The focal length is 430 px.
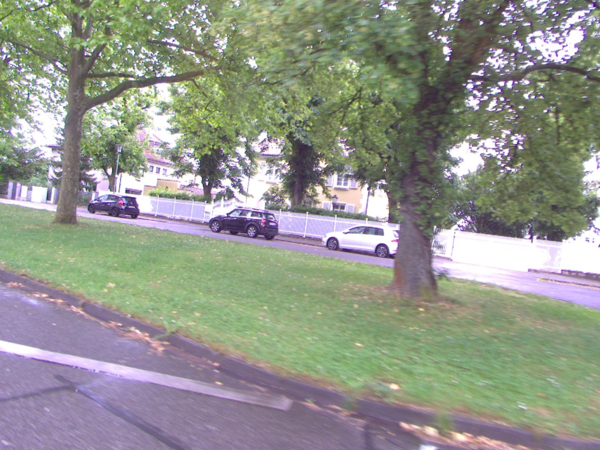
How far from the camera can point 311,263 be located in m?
12.1

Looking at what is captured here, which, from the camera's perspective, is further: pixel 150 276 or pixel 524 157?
pixel 524 157

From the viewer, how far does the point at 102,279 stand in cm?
797

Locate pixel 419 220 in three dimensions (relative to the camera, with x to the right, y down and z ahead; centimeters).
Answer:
(213, -8, 747)

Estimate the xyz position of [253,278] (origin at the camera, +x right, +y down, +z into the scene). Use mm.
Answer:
(-953, 1073, 9016)

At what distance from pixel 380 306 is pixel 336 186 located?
30853 mm

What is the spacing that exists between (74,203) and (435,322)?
531 inches

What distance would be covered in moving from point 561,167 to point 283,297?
714 cm

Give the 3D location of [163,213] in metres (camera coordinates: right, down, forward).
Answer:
(-10.93, -0.90, 35.33)

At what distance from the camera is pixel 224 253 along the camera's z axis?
12455 millimetres

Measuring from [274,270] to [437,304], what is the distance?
12.9ft

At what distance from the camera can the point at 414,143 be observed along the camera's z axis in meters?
7.20

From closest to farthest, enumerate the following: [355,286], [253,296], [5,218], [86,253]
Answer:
[253,296] < [355,286] < [86,253] < [5,218]

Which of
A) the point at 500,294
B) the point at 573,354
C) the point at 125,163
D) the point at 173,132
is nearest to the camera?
the point at 573,354

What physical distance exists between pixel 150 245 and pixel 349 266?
5.95 m

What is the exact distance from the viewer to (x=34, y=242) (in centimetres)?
1207

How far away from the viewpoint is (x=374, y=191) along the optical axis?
30.5m

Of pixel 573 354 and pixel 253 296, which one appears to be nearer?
pixel 573 354

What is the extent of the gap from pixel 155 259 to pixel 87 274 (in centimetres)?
218

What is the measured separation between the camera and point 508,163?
1204cm

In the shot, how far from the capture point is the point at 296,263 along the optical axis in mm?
11678

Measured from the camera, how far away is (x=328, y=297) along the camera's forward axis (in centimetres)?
749

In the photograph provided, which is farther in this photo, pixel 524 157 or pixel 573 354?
pixel 524 157
